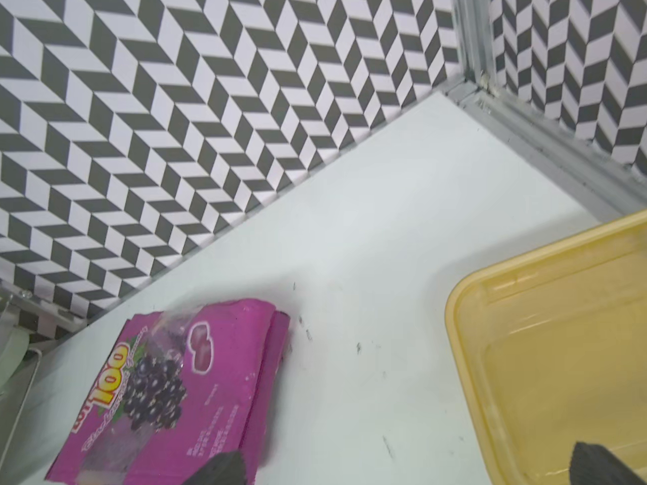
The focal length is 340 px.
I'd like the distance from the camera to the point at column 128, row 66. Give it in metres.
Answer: approximately 0.367 m
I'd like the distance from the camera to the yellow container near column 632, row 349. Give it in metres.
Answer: approximately 0.178 m
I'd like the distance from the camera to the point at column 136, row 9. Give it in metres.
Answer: approximately 0.344 m
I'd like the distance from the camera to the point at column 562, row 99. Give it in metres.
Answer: approximately 0.334 m
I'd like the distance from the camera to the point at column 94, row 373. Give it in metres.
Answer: approximately 0.421 m
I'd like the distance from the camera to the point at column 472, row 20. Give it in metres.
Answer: approximately 0.398 m
